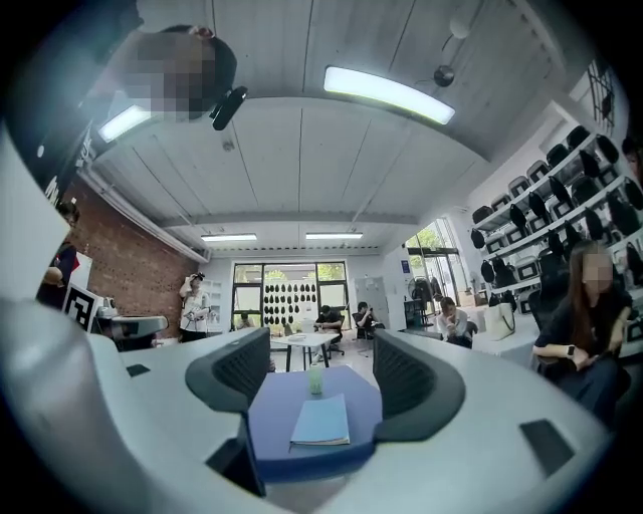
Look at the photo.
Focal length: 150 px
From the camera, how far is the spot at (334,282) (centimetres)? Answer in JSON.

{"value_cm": 488}

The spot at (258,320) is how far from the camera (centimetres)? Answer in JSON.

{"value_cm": 425}

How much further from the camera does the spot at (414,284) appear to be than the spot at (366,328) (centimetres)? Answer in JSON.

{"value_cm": 159}

